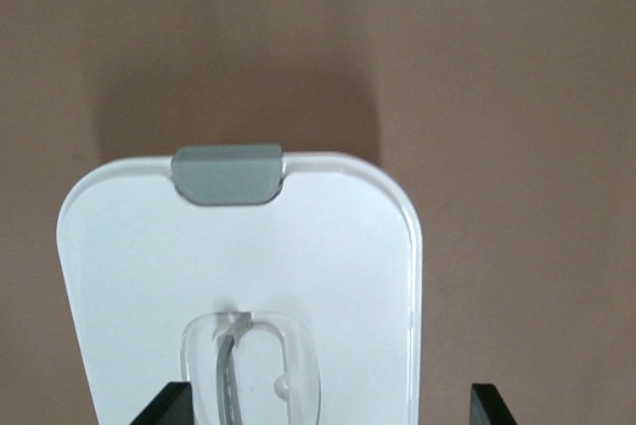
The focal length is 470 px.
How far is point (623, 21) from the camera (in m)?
0.40
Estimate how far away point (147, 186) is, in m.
0.28
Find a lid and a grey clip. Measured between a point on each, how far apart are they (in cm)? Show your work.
Lid: pixel (266, 289), depth ≈ 30.9 cm
Grey clip: pixel (213, 175), depth ≈ 27.5 cm
Offset in the image plane ≈ 7.4 cm
Depth offset = 30.9 - 27.5 = 3.4 cm
Straight-line distance = √(offset in the image plane² + depth offset²) = √(7.4² + 3.4²) = 8.1 cm
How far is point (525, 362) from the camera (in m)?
0.50
